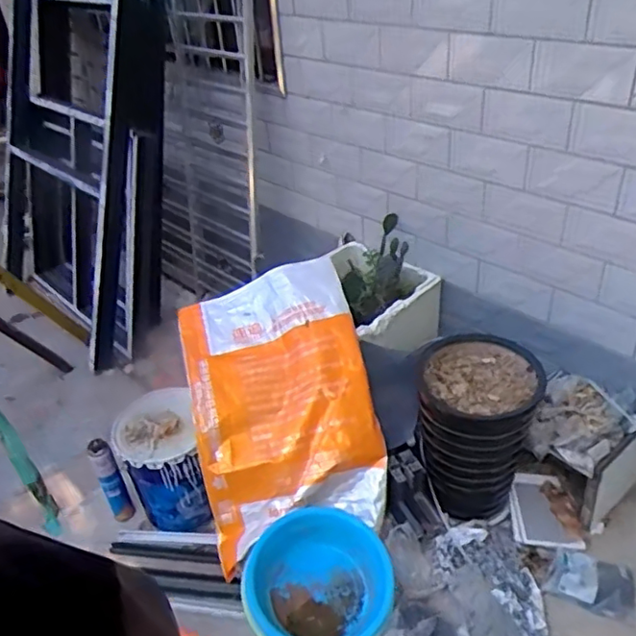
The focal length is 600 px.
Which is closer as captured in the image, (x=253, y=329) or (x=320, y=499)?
(x=320, y=499)

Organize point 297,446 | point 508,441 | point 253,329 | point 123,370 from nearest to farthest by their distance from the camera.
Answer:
point 508,441
point 297,446
point 253,329
point 123,370

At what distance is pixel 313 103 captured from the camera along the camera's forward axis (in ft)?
6.915

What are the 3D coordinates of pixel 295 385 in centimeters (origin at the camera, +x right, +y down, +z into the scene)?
(-6.6, 19.7, 175.8)

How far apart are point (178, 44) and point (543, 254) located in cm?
172.0

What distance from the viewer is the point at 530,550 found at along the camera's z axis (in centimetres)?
163.6

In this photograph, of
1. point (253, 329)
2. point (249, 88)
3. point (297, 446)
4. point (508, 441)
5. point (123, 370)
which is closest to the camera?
point (508, 441)

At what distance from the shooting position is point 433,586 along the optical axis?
1597mm

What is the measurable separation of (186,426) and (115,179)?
1306mm

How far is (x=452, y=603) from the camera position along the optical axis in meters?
1.525

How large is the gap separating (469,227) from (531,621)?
3.681 feet

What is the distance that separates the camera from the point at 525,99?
62.20 inches

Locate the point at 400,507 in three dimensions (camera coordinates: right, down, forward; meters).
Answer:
(0.239, 0.553, 1.757)

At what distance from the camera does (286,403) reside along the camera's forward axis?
1.736 meters

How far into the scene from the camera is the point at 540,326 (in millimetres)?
1832

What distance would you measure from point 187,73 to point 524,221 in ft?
5.379

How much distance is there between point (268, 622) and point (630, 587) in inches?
36.39

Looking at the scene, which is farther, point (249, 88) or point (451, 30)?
point (249, 88)

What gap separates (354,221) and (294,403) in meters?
0.809

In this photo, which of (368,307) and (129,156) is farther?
(129,156)

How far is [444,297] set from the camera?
2.055m

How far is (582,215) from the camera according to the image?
1.625 m

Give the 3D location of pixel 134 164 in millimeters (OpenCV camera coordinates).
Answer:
(-767, -639, 2516)
